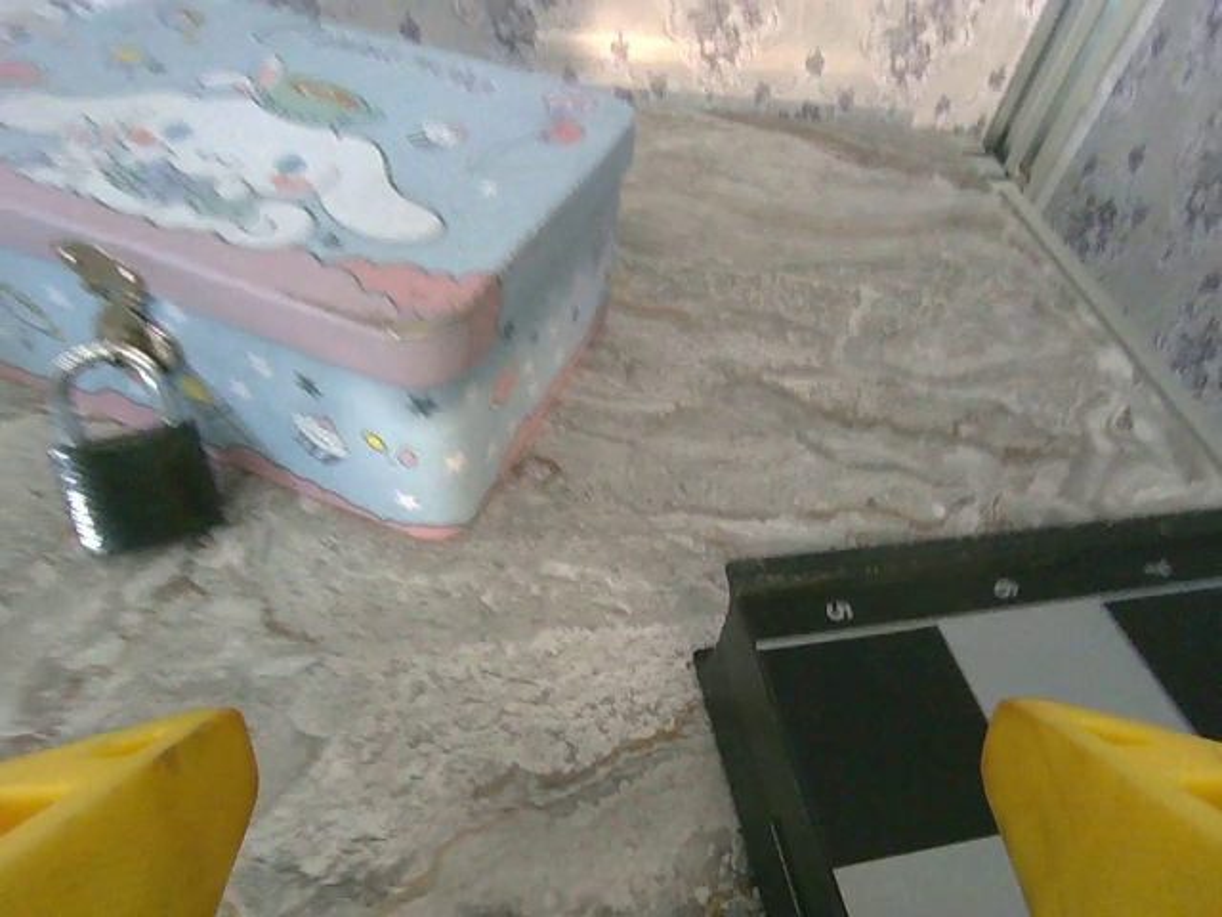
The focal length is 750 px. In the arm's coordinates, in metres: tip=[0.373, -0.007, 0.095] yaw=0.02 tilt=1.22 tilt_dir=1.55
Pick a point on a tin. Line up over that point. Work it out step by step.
Tin: at (384, 251)
Spot straight below the gripper: (587, 908)
Gap right in the picture ≈ -0.051 m
Gap up in the picture ≈ 0.109 m
Picture right, in the arm's axes = (cos(yaw), sin(yaw)) = (cos(0.02), sin(0.02)) = (1.000, 0.020)
Picture up, in the arm's axes = (-sin(yaw), cos(yaw)) = (-0.020, 1.000)
Move = gap right × picture right + gap up × picture up = -0.051 × (1.000, 0.020) + 0.109 × (-0.020, 1.000) = (-0.053, 0.108) m
Goal = tip + move = (0.373, -0.007) + (-0.053, 0.108) = (0.320, 0.101) m
Distance to move = √((-0.053)² + 0.108²) = 0.120 m
Lined up to begin with (within 0.02 m)? 0.120 ≥ 0.02, so no
